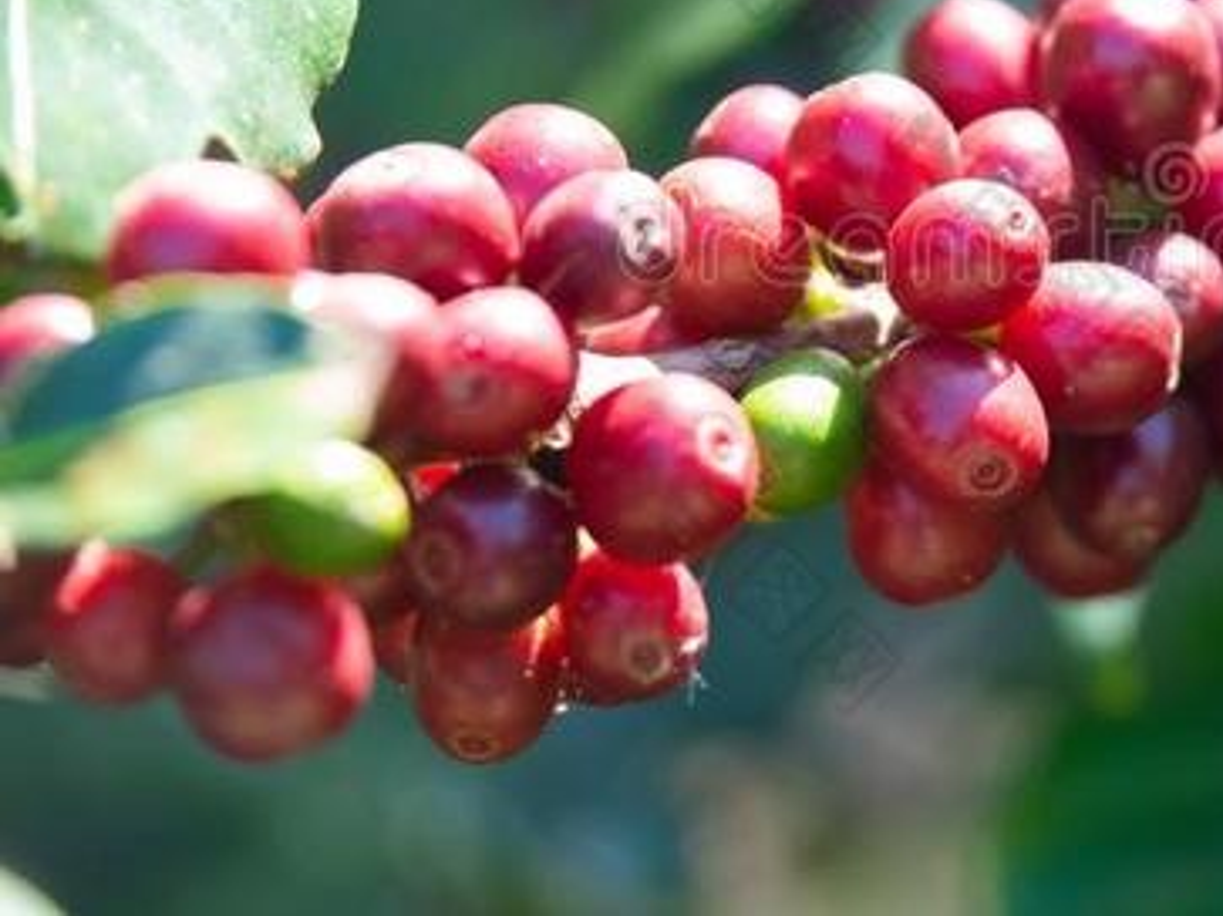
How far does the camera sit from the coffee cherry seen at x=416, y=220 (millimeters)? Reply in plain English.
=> Looks like 333 millimeters.
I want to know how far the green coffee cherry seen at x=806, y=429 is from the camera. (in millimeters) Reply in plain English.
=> That's 347 millimeters.
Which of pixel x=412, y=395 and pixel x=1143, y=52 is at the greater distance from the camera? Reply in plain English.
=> Pixel x=1143, y=52 is deeper.
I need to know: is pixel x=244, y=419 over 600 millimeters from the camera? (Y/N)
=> N
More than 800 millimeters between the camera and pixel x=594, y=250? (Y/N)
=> N
